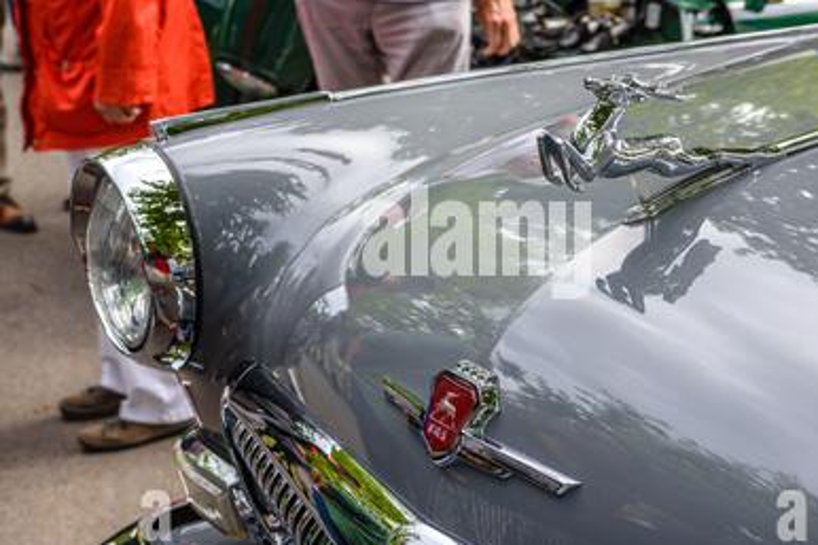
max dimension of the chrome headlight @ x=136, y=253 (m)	0.21
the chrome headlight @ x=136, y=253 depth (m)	2.12
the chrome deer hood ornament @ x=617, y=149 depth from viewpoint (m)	1.95
